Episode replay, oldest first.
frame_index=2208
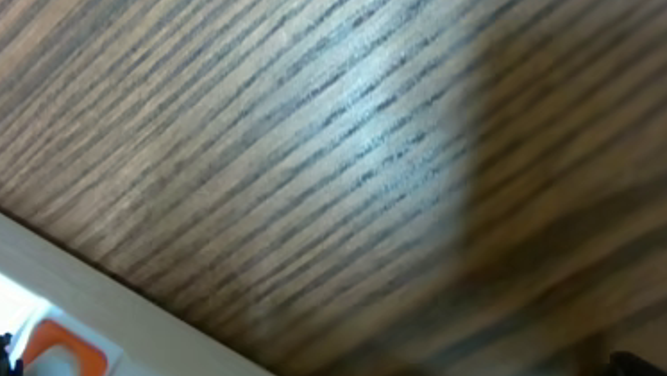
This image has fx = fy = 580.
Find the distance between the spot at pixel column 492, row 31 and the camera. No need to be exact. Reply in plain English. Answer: 4 in, roughly.
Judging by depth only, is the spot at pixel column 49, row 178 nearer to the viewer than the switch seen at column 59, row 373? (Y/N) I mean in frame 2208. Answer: N
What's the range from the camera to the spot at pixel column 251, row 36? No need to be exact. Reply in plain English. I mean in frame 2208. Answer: I'd say 4 in.
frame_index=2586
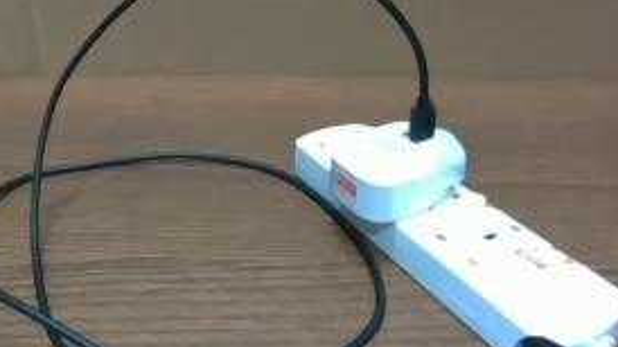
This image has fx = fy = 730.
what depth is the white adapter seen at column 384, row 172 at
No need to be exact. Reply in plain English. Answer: 16 in from the camera.
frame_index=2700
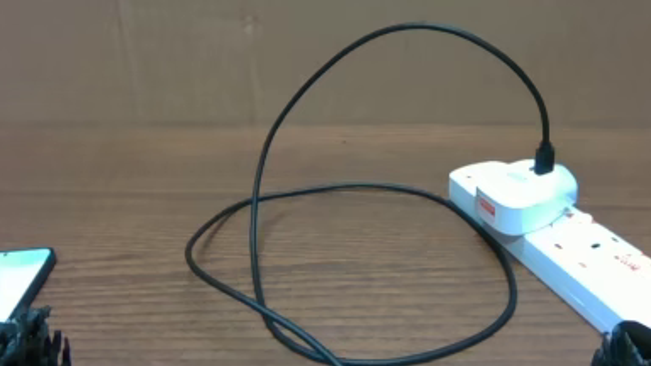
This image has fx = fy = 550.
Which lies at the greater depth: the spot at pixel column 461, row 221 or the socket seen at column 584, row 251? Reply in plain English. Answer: I'd go with the spot at pixel column 461, row 221.
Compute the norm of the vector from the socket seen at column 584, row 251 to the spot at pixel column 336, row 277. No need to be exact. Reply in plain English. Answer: Roughly 7 in.
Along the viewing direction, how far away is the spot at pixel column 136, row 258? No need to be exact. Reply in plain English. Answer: 17 in, roughly.
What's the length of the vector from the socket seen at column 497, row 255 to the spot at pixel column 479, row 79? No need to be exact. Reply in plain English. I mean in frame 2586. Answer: That's roughly 11 in.
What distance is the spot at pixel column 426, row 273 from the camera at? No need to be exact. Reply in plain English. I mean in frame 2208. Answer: 4 in, roughly.
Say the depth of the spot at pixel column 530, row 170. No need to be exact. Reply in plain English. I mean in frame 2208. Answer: Roughly 4 in from the viewpoint.
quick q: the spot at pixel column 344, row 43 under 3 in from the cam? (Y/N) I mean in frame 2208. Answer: N
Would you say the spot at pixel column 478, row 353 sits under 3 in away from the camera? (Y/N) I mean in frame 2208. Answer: N
